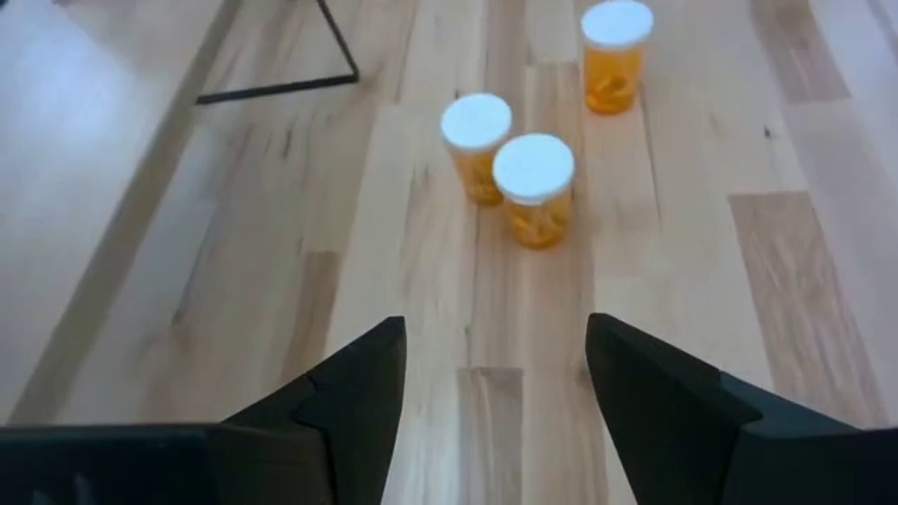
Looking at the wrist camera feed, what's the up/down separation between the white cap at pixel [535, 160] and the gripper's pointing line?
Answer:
Up: 20 mm
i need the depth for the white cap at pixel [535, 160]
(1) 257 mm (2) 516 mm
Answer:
(1) 257 mm
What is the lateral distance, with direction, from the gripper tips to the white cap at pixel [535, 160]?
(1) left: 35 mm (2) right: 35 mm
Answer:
(2) right: 35 mm
